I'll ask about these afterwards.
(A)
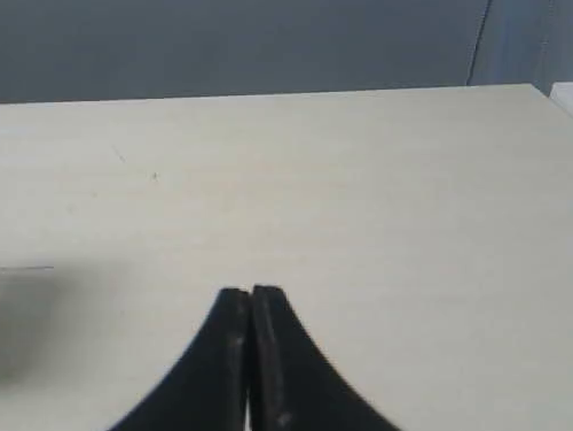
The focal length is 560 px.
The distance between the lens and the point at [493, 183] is 51.1 centimeters.
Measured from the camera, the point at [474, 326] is 37.6 centimeters away.
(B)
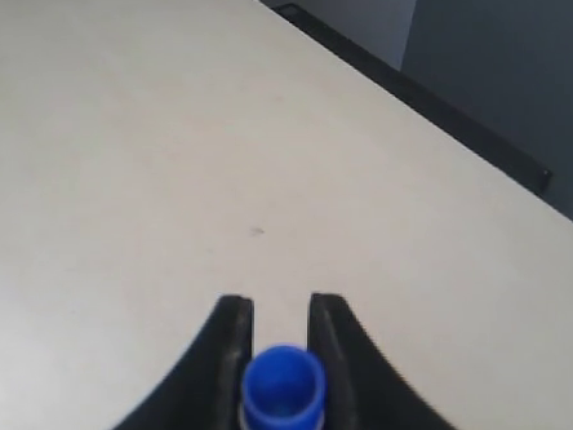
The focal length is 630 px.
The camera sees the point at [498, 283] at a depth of 39.2 centimeters.
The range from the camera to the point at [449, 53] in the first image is 89.5 centimeters.
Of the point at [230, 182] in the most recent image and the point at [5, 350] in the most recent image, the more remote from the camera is the point at [230, 182] in the most recent image.
